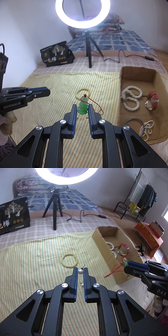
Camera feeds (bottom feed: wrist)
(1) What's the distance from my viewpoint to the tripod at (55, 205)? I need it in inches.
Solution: around 11.8 inches
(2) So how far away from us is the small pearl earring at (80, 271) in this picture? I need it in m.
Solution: around 0.119 metres
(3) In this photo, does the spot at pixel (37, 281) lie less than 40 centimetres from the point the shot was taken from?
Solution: yes
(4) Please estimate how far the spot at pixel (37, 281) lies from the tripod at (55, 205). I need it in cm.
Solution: around 31.7 centimetres
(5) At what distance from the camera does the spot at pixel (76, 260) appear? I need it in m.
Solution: around 0.282 metres
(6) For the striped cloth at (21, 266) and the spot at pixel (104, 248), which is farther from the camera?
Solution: the spot at pixel (104, 248)
